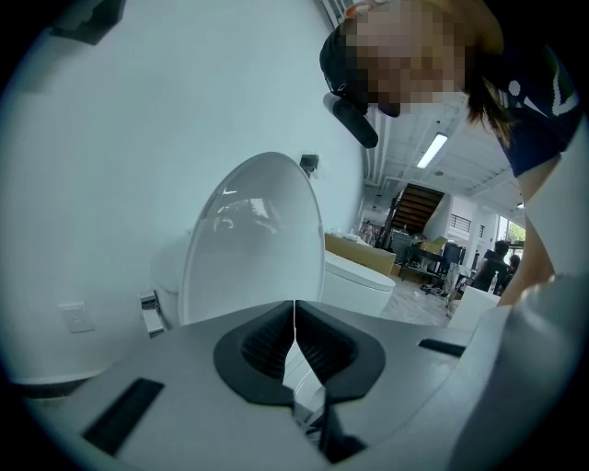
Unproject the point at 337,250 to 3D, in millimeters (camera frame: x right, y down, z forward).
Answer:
(494, 201, 1557)

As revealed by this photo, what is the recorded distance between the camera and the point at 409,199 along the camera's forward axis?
12.879 ft

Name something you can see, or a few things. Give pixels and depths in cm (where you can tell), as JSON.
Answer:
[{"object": "ceiling strip light", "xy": [431, 150]}, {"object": "plain pale wall", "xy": [138, 120]}, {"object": "dark staircase", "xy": [421, 204], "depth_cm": 375.2}]

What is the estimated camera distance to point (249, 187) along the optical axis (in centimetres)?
18.9

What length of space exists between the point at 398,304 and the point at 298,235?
222.9 cm

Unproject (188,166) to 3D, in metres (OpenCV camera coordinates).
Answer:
(-0.329, -0.209, 0.345)

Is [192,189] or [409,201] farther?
[409,201]

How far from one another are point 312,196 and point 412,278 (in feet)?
14.248

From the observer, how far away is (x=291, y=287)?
0.319 meters

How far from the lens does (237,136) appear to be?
45.3 cm

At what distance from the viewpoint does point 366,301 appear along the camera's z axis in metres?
0.850

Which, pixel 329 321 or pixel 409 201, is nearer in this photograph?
pixel 329 321

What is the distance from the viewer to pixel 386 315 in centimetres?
128.6

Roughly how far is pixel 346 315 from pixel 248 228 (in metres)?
0.174

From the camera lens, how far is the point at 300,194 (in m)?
0.310

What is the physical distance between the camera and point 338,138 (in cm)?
132.1

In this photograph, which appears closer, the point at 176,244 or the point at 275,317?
the point at 275,317

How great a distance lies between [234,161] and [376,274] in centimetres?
121.5
